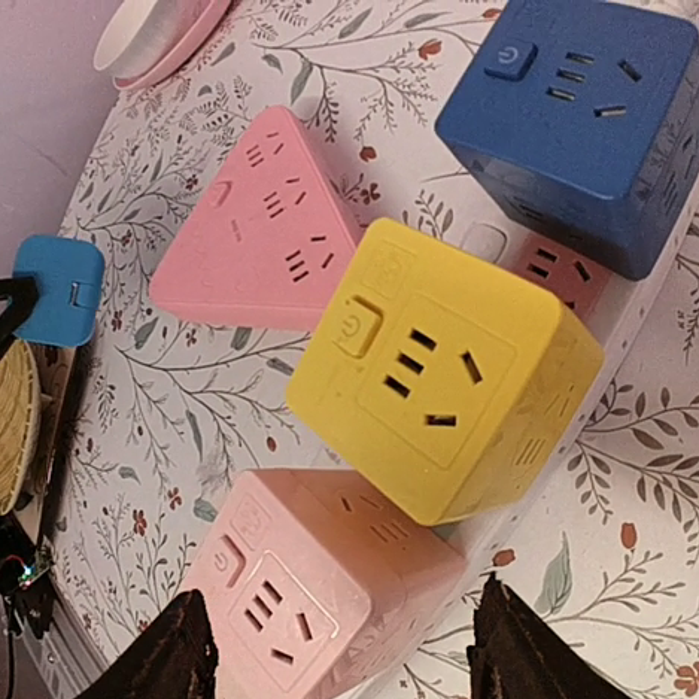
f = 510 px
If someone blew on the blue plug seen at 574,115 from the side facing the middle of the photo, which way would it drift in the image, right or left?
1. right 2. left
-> 1
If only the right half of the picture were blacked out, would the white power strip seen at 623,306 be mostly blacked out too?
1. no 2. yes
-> 2
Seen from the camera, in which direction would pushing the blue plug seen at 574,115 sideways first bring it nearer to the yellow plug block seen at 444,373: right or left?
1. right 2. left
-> 2
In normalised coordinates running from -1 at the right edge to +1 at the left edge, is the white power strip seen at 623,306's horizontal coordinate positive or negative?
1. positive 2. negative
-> 2
